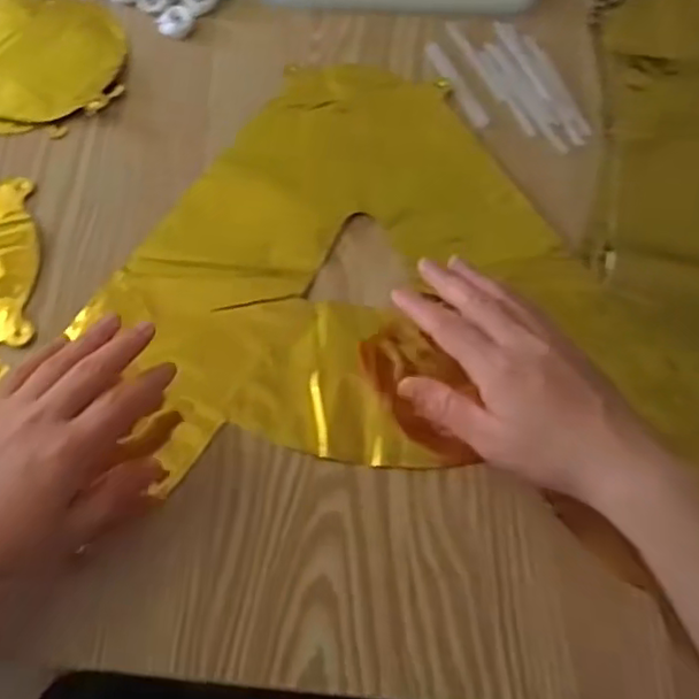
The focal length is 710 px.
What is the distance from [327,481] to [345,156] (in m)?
0.223

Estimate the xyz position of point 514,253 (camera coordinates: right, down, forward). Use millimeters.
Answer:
(100, -64, 476)

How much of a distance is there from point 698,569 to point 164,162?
1.201 ft

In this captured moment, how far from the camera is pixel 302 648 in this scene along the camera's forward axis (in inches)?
14.86

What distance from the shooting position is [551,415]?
0.377 metres

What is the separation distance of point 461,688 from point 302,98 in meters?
0.372

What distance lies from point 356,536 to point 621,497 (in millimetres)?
127

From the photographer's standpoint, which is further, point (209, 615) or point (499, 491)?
point (499, 491)

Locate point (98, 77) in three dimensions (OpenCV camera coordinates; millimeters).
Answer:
(-183, -199, 473)

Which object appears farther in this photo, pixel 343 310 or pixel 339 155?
pixel 339 155

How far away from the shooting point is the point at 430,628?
1.297 feet

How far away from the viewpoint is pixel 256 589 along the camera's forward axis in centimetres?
38.4

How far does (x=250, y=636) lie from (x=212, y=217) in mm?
247

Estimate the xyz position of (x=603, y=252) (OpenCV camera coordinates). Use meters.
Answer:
(0.156, -0.066, 0.491)

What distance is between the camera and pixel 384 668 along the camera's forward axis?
383 millimetres

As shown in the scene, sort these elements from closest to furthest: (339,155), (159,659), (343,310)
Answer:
1. (159,659)
2. (343,310)
3. (339,155)

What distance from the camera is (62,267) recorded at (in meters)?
0.424

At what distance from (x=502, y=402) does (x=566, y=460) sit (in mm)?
37

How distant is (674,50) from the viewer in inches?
23.56

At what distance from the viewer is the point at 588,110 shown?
534mm

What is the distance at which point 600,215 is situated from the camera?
502 millimetres

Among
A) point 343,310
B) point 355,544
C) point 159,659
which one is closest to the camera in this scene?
point 159,659

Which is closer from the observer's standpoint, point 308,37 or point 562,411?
point 562,411
